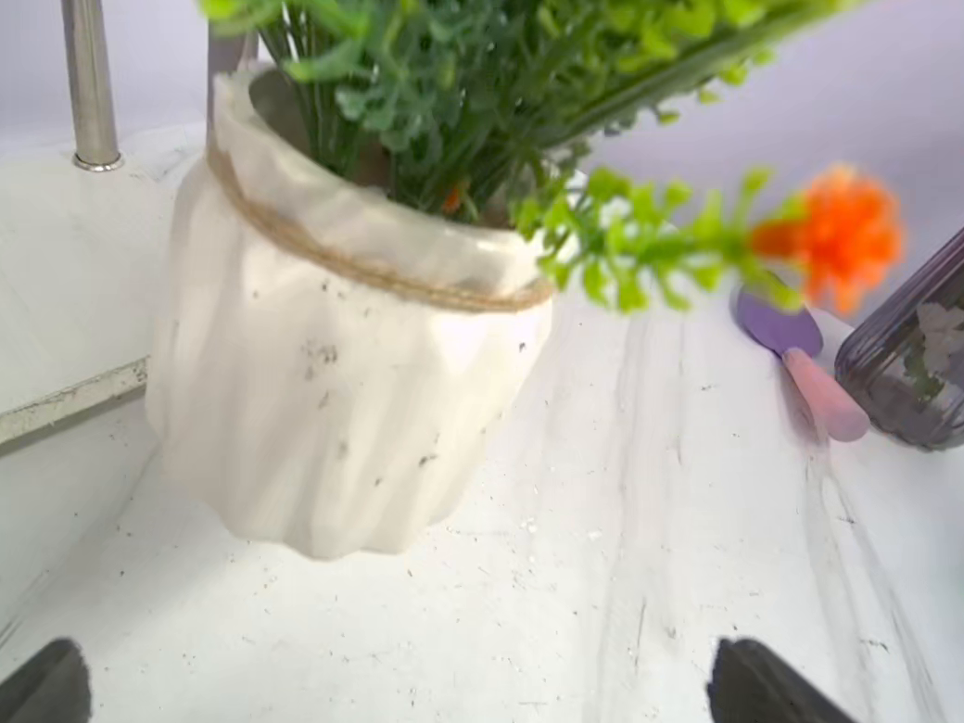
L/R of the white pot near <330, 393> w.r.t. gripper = left
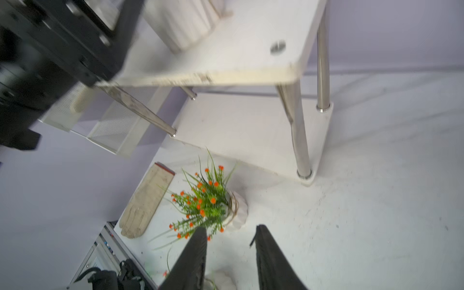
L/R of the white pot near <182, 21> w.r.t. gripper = left
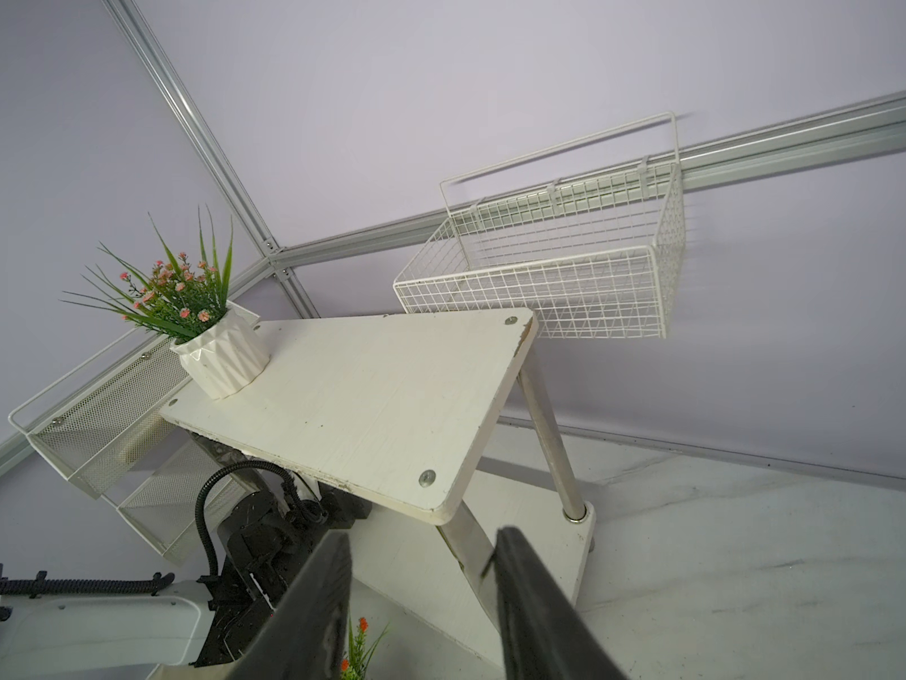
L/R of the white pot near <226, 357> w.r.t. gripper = left
